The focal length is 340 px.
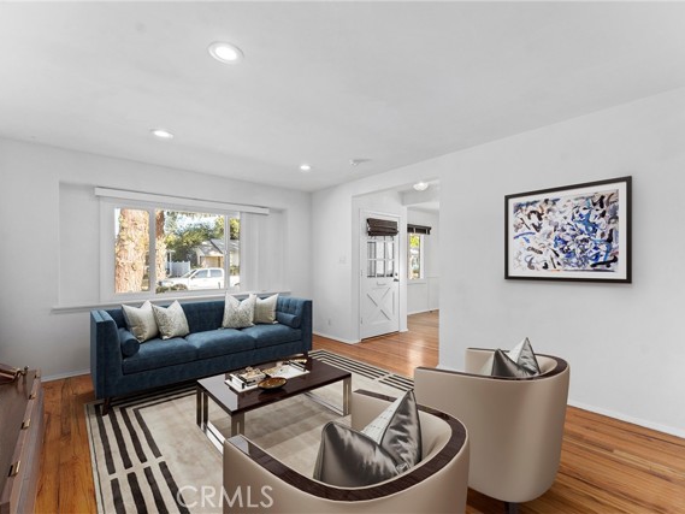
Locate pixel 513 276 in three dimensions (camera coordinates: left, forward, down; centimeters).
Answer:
(-167, 324, 19)

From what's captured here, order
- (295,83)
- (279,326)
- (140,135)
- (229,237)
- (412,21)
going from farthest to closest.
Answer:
(229,237), (279,326), (140,135), (295,83), (412,21)

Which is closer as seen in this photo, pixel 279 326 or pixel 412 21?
pixel 412 21

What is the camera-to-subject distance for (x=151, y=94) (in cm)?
258

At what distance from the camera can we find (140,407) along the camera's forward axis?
119 inches

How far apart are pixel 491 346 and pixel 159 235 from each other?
13.9ft

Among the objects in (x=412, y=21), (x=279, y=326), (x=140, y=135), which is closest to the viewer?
(x=412, y=21)

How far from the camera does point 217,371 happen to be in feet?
12.1

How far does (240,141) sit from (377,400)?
2.98 metres

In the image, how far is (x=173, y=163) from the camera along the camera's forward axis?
4316 mm

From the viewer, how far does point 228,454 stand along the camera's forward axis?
1.17m

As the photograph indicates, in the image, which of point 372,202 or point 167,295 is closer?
point 167,295

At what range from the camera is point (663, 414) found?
2.42m

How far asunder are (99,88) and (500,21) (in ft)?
8.69

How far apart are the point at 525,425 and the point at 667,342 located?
5.87 feet

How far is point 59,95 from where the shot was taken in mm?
2634

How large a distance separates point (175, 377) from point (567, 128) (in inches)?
169

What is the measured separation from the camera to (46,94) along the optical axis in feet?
8.58

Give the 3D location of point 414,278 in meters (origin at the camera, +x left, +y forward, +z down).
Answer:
(-1.80, 8.33, 0.53)

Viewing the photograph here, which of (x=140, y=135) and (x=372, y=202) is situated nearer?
(x=140, y=135)

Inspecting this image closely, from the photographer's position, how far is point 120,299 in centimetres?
424

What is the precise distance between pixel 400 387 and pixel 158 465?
2116mm

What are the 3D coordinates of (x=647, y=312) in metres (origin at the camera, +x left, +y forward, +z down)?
(-2.34, 2.50, 0.42)
